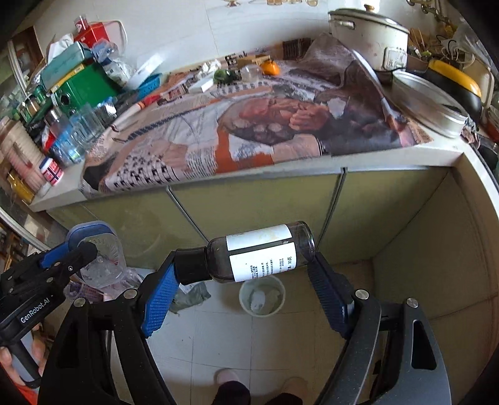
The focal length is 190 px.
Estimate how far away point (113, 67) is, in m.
0.39
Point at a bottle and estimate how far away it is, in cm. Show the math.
Position in the image: (257, 253)
Opposite edges: (239, 233), (248, 279)
Size in pixels = √((248 - 239)² + (279 - 233)²) = 47 px
Actual size ≈ 2.4 cm
Distance = focal length × actual size / size in pixels = 190 × 2.4 / 47 = 9.7 cm
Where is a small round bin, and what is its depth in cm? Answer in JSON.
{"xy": [267, 290], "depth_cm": 80.2}
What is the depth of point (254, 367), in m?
0.64
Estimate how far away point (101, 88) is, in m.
0.44
